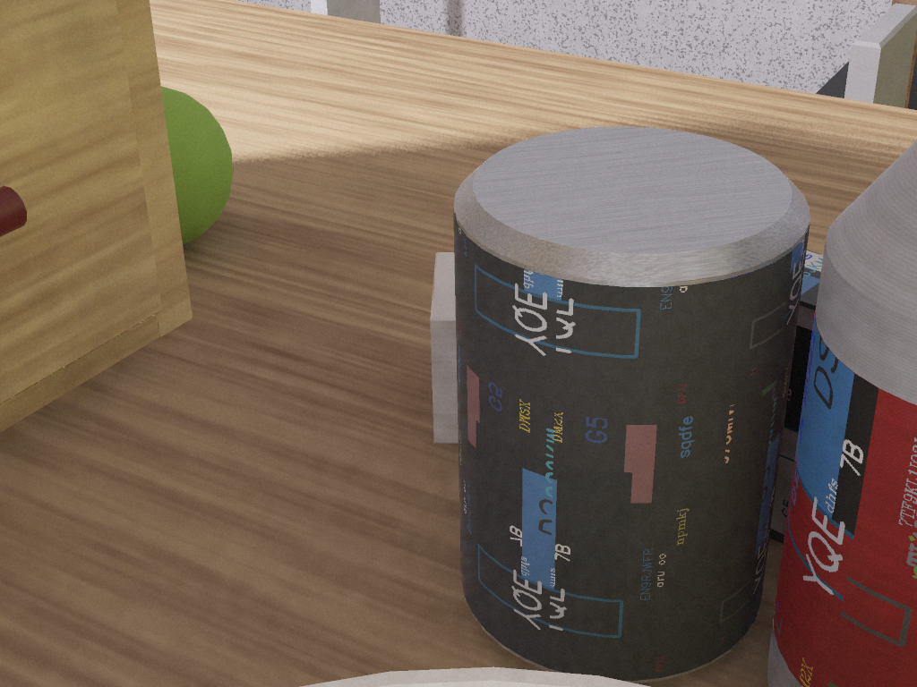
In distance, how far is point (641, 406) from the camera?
259 millimetres

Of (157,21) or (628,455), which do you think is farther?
(157,21)

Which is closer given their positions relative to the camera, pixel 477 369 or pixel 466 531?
pixel 477 369

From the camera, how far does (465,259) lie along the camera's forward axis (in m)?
0.27

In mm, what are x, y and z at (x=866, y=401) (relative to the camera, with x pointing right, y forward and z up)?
(74, 238, -10)

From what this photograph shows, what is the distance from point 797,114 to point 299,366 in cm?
30.5

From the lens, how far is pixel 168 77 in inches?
26.65

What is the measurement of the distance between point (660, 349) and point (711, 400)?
0.058 ft

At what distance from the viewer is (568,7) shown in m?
2.77

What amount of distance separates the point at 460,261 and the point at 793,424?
0.10 m

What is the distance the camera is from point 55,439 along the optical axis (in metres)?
0.39

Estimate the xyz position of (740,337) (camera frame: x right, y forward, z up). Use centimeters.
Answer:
(5.5, 25.7, 0.1)

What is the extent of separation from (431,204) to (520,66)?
0.18 m

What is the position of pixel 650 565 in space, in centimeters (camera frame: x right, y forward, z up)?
(4.1, 27.9, -4.7)

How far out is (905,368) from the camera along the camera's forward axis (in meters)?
0.23

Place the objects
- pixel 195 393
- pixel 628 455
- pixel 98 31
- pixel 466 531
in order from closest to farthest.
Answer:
pixel 628 455 → pixel 466 531 → pixel 98 31 → pixel 195 393

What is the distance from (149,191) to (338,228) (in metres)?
0.11

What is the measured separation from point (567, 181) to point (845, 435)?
0.254 feet

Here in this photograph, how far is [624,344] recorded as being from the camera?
0.25 meters

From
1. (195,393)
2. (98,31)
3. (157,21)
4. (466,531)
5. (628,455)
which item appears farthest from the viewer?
(157,21)

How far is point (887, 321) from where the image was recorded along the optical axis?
228 millimetres

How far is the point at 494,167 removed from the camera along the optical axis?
283 mm
